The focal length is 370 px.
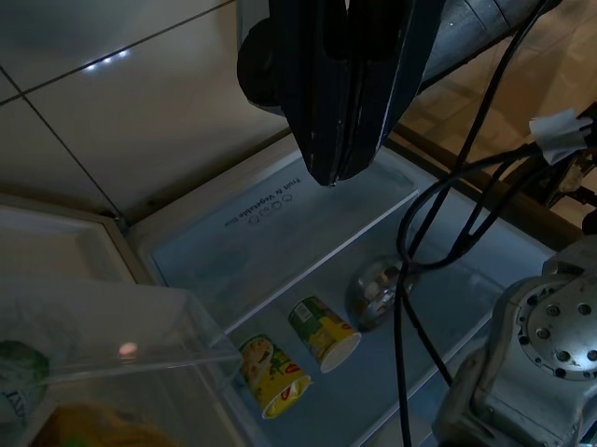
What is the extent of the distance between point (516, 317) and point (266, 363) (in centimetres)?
40.3

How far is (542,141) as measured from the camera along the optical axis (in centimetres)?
23.5

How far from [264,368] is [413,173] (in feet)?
1.37

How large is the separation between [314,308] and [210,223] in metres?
0.23

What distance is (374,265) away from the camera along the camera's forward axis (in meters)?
0.68

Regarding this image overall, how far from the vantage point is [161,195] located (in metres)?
0.66

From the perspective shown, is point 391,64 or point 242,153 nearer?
point 391,64

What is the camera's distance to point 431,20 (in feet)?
0.21

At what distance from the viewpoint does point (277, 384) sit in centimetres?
52.4

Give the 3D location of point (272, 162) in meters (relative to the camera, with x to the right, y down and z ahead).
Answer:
(-0.049, -0.129, 0.702)

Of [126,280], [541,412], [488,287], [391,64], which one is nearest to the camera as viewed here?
[391,64]

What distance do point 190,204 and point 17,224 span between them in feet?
0.84

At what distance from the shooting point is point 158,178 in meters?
0.64

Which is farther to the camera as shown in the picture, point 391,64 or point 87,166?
point 87,166

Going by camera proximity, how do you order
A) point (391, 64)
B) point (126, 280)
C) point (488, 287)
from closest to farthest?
point (391, 64) < point (126, 280) < point (488, 287)

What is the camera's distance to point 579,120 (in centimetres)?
22.5

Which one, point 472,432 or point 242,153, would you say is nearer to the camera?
point 472,432

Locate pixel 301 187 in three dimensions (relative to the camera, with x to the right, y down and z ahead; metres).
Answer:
(0.006, -0.080, 0.693)

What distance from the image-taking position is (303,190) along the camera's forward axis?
2.267 feet

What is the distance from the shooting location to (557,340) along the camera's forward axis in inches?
7.71

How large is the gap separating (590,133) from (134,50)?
529 millimetres

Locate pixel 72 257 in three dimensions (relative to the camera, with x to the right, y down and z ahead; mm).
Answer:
(-296, 35, 479)

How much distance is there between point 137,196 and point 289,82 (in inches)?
24.52
